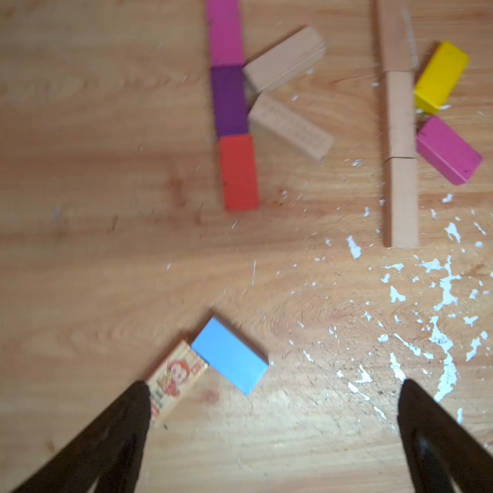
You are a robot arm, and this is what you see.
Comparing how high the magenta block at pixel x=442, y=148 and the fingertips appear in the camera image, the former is higher.
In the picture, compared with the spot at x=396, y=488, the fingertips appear higher.
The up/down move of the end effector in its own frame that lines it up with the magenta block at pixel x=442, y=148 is 43 mm up.
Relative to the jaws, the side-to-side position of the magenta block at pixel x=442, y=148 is 154 mm to the right.
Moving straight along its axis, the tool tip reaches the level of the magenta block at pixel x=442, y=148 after 196 mm.
